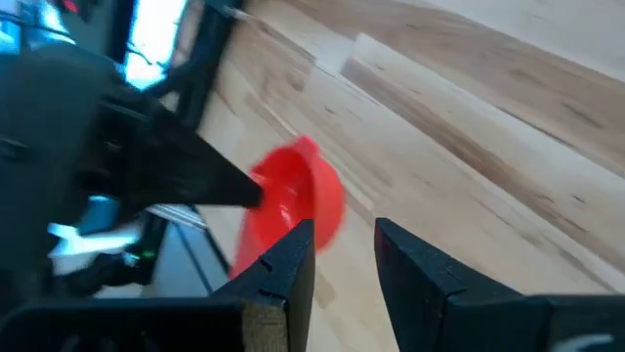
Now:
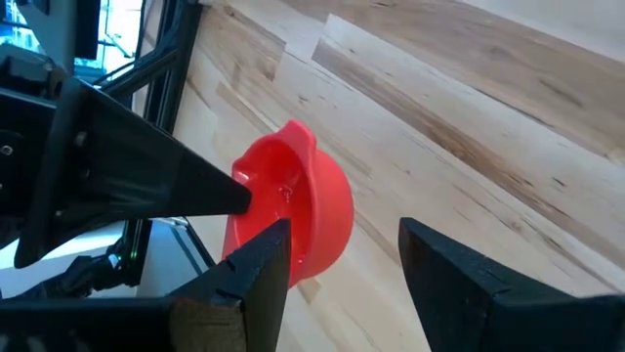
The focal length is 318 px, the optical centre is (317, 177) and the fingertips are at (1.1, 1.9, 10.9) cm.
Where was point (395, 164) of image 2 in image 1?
[415, 175]
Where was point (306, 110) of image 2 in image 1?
[331, 121]
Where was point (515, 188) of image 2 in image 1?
[534, 202]
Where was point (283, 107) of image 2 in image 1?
[309, 117]
